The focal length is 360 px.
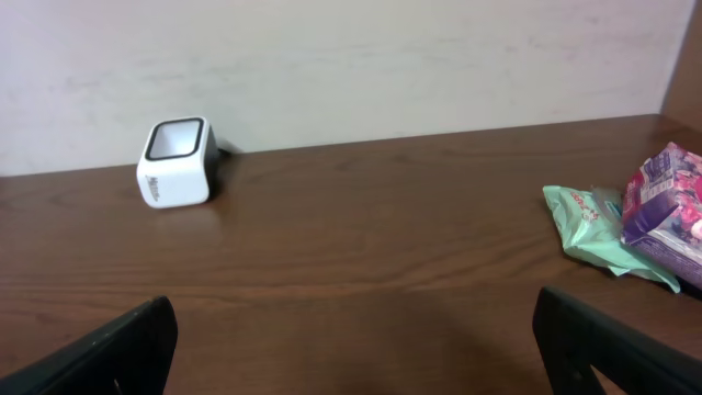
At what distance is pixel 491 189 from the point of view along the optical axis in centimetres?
44.9

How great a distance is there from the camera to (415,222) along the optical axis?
0.405 metres

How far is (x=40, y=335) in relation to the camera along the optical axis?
0.312m

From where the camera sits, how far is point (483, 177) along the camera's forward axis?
475 millimetres

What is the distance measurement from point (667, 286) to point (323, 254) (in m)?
0.304

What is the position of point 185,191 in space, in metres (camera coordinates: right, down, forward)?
(-0.213, -0.006, 0.468)

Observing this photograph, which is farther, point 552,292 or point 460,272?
point 460,272

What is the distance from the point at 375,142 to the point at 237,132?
0.231 meters

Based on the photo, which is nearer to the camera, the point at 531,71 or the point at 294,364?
the point at 294,364

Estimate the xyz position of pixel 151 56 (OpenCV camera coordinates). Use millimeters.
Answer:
(-289, -206, 522)

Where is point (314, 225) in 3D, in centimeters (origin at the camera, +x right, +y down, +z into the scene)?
(-3.9, 3.4, 41.6)

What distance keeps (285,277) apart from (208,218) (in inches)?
6.29

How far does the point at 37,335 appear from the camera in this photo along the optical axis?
31.2cm

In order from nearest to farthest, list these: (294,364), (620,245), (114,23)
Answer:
1. (294,364)
2. (620,245)
3. (114,23)

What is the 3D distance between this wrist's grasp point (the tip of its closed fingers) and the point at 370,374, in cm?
18.6

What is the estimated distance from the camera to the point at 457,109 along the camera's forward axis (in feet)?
1.913

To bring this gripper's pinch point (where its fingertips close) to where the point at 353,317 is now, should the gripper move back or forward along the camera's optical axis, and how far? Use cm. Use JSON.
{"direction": "forward", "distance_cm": 20.4}

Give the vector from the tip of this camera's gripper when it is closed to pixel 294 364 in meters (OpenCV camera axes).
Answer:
(-0.040, 0.092, 0.171)

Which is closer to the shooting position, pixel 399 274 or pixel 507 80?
pixel 399 274

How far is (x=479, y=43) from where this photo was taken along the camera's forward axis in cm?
53.2

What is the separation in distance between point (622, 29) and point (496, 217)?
1.299 ft

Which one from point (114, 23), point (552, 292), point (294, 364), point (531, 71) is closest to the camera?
point (552, 292)

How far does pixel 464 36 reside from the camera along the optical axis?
0.526 m

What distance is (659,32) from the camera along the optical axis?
0.537 m

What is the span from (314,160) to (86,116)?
0.374m

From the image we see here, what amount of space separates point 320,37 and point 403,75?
13.6 cm

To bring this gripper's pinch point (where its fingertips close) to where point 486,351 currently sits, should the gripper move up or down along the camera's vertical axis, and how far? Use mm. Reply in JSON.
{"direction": "down", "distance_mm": 80}
